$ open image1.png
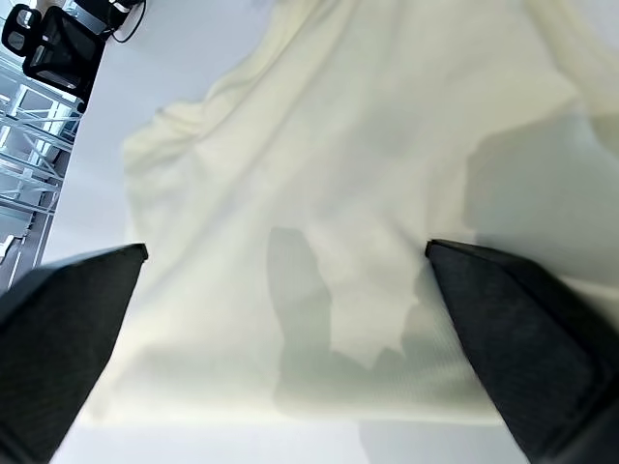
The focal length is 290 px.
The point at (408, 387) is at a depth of 8.6 cm.
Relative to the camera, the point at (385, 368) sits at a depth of 9.2 cm.
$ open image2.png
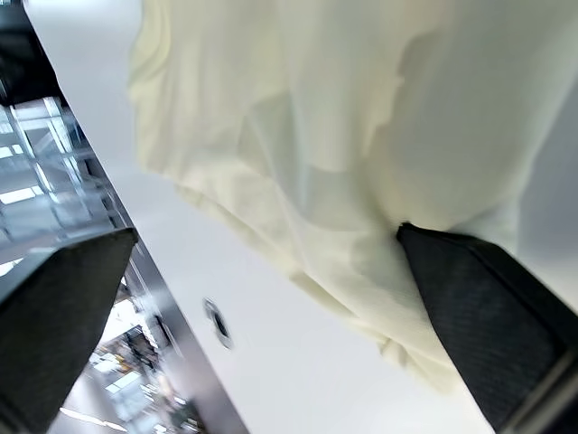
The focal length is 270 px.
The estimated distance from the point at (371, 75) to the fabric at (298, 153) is 3.3 cm.
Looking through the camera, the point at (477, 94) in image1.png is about 10.0 cm away.
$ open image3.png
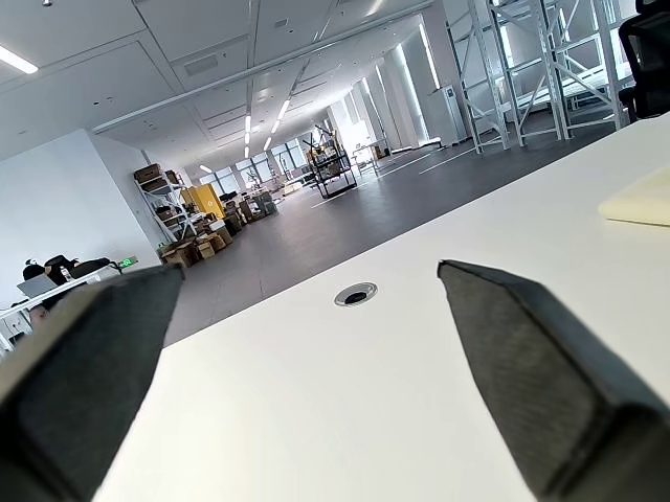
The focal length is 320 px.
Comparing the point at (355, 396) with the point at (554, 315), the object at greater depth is the point at (355, 396).
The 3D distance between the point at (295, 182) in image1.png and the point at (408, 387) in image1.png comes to 10.0 cm.
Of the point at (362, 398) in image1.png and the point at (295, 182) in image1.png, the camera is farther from the point at (295, 182) in image1.png.
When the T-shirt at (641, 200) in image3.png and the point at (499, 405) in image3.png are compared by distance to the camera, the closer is the point at (499, 405) in image3.png.
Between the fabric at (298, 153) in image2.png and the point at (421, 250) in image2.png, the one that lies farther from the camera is the fabric at (298, 153) in image2.png.
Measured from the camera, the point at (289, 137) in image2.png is 10.1 cm away.
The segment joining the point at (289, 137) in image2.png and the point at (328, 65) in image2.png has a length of 2.6 cm.
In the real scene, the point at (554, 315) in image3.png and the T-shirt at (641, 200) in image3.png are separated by 46.1 cm, point to point.
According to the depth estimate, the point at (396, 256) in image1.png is 10.2 cm from the camera.
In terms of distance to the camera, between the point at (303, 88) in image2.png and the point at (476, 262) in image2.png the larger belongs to the point at (303, 88) in image2.png.
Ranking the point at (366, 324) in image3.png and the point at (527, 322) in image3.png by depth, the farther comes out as the point at (366, 324) in image3.png.
